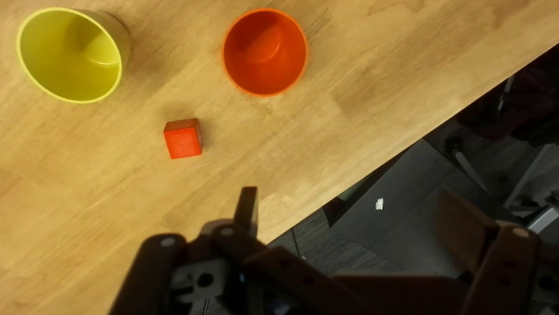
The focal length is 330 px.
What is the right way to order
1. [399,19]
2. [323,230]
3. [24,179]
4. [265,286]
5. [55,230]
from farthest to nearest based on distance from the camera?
[323,230]
[55,230]
[24,179]
[399,19]
[265,286]

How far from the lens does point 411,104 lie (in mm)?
434

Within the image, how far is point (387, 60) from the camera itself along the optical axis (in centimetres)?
40.1

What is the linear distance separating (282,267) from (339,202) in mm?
806

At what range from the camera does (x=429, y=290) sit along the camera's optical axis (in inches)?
3.51

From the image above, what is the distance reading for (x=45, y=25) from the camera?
0.286 meters

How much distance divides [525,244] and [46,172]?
48.0 cm

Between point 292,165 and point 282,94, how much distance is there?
10.2 centimetres

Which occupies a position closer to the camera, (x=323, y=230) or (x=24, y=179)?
(x=24, y=179)

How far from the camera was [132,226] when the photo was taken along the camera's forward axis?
47.1 cm

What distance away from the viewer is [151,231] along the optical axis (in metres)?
0.479

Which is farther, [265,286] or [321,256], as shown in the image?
[321,256]

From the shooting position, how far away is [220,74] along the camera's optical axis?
38.3cm

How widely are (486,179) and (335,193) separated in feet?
3.950

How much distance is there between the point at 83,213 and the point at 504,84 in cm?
110.5

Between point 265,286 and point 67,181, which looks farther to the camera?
point 67,181

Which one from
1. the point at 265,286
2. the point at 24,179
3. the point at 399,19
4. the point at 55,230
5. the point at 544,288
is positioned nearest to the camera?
the point at 265,286

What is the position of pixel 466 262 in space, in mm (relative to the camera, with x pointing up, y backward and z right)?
(-42, -131, 75)

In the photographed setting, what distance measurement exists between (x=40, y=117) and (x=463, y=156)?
1.291 meters

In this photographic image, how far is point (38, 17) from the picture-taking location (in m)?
0.264

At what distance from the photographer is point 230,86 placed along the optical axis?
15.42 inches

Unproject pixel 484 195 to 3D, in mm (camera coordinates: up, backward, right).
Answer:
(-101, -872, 543)

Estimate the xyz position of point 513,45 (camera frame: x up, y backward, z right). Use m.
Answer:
(0.140, -0.411, 0.290)
